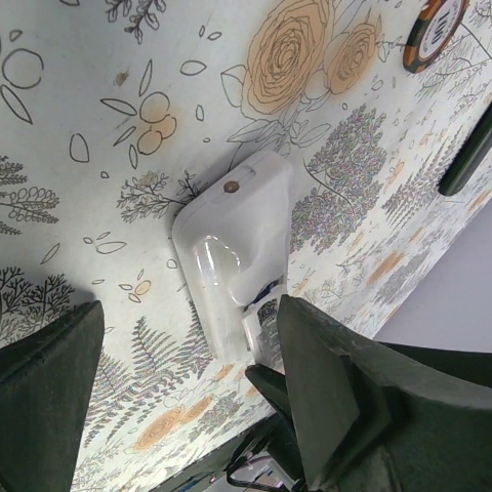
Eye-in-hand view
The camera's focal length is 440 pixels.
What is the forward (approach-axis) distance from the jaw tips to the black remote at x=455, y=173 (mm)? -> 207
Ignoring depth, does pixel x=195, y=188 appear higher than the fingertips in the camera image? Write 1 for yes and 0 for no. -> 1
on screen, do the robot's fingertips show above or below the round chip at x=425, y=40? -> below
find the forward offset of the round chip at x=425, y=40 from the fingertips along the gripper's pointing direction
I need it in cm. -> 10.7
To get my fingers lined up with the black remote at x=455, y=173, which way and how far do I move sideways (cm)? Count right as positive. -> +22.4
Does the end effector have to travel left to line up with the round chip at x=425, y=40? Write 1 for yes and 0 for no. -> 0
